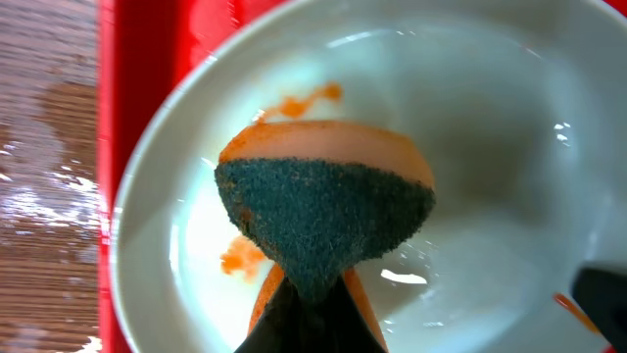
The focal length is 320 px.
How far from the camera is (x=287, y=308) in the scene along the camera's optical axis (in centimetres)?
7.1

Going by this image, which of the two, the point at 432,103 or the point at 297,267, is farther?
the point at 432,103

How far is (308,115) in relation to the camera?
3.87 inches

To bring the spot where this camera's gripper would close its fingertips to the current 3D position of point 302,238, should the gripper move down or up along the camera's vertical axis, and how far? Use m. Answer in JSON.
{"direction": "up", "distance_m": 0.020}

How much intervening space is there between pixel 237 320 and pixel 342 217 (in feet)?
0.260

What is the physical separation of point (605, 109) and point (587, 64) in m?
0.018

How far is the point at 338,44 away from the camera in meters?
0.091

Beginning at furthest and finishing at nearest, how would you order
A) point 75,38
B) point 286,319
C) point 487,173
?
point 487,173 → point 75,38 → point 286,319

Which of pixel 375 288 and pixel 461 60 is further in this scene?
pixel 375 288

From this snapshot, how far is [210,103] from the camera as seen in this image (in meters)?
0.093

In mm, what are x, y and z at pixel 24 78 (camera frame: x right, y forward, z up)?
(-84, 91, 29)

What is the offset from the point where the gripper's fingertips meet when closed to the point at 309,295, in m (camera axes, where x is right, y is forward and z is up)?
(0.000, -0.022, 0.007)

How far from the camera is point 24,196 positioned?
4.12 inches

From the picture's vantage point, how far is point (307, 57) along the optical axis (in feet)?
0.301

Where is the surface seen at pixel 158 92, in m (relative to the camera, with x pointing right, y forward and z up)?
(-0.046, 0.093, 0.025)

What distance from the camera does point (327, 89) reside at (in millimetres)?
96

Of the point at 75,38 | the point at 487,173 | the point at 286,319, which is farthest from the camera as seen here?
the point at 487,173

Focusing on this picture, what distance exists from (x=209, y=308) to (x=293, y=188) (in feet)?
0.257

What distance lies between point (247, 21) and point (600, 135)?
0.119m

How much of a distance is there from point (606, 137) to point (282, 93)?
108 millimetres

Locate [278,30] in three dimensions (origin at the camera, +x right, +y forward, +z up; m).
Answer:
(-0.010, 0.087, 0.040)

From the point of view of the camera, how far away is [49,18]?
3.40 inches

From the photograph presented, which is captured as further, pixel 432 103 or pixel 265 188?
pixel 432 103

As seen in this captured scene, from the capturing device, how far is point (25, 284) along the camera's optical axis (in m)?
0.117

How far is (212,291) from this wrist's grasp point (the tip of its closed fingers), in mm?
45

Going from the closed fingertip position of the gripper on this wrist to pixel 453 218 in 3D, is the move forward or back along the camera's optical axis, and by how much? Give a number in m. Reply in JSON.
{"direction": "forward", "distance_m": 0.022}

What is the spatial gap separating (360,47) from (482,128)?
0.049m
